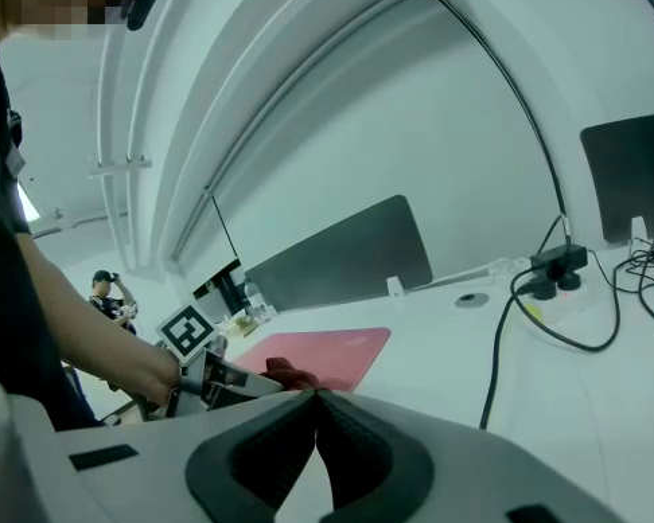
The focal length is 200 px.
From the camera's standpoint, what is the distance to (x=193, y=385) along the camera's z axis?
187 mm

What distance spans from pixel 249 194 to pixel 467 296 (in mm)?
1254

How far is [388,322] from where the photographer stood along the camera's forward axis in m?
0.422

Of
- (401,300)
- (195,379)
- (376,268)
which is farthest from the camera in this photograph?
(376,268)

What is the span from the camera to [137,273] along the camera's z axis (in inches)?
99.05

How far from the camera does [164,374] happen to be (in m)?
0.183

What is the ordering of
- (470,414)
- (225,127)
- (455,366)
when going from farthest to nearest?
1. (225,127)
2. (455,366)
3. (470,414)

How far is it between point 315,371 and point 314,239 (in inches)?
16.56

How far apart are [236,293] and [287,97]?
1951mm

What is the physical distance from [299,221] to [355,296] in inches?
22.62

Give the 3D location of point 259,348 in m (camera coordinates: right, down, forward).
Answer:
(-0.209, 0.266, 0.568)

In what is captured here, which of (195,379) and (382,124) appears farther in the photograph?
(382,124)

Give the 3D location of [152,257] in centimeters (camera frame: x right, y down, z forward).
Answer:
(-261.4, -12.8, 249.7)

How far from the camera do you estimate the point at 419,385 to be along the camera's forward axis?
0.708 ft

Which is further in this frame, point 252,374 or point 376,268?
point 376,268

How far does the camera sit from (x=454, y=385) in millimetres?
190

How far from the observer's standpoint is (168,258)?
2493mm

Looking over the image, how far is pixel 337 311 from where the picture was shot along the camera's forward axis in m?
0.629

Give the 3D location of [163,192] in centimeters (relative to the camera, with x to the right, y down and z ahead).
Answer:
(-142.1, -64.4, 147.3)

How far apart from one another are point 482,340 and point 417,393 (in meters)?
0.127

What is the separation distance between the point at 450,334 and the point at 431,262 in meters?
0.494

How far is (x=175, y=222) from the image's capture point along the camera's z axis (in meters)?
1.775
